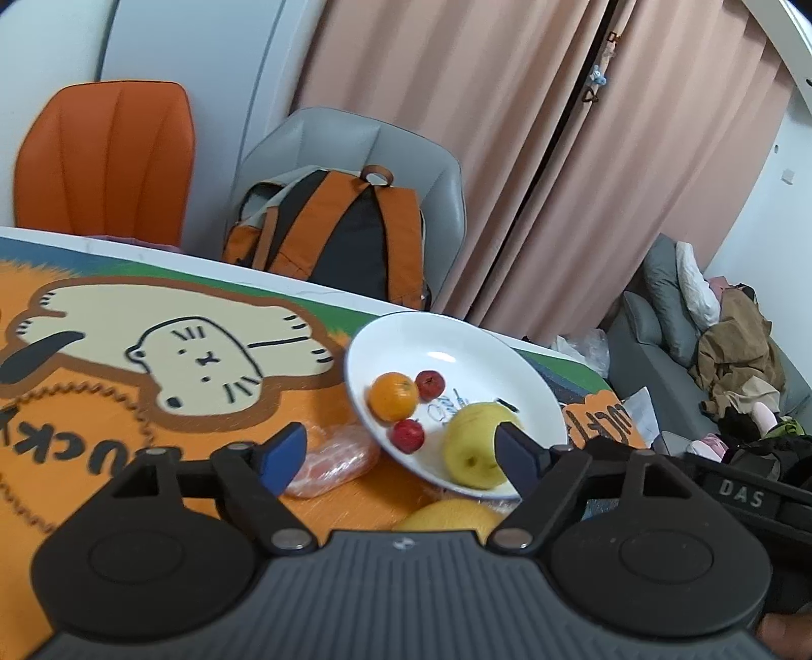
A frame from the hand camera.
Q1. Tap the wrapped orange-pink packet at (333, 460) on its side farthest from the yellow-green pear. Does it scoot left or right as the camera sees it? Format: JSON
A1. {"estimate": "right"}

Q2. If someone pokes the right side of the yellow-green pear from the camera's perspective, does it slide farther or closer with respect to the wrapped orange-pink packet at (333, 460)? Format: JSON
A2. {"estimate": "closer"}

